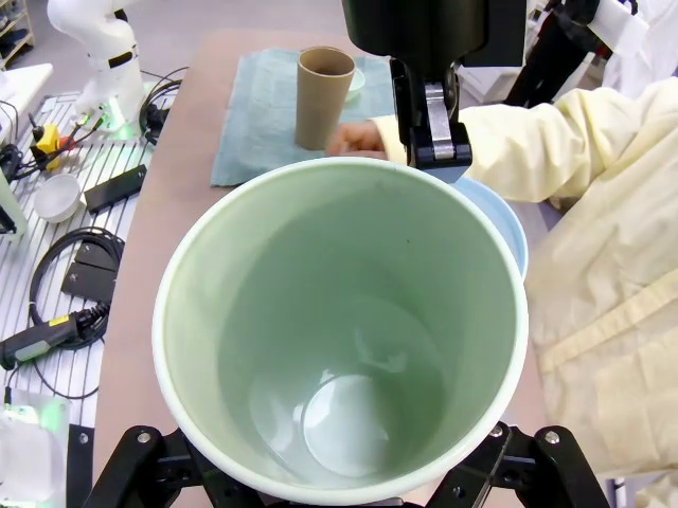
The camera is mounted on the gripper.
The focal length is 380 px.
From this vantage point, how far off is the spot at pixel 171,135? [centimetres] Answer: 60.6 cm
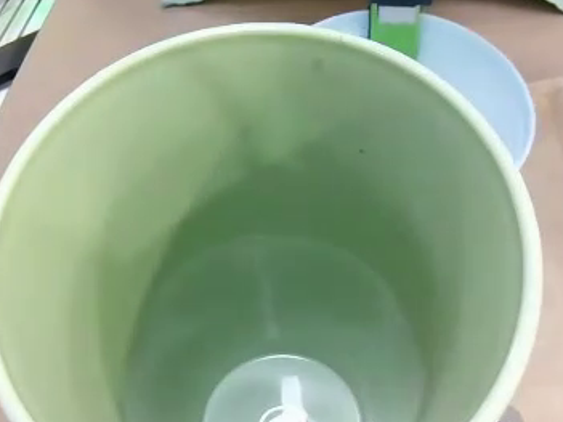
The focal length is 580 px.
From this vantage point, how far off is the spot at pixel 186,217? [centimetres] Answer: 14.8 cm
